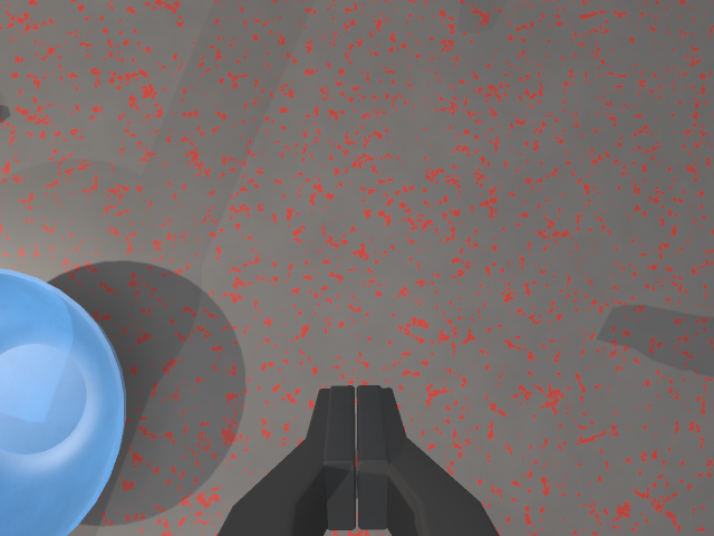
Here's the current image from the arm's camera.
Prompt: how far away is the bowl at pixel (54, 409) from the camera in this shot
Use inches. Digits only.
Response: 9.9

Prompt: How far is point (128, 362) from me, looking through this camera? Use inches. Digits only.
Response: 10.3

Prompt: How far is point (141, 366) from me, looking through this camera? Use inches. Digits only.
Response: 10.3

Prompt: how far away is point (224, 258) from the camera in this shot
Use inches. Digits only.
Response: 10.7

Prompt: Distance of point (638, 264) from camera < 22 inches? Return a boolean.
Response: true

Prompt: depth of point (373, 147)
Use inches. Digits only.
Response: 11.2

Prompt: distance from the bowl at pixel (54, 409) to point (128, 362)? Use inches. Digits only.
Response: 2.3

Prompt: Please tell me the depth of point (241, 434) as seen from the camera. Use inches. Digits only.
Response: 10.3

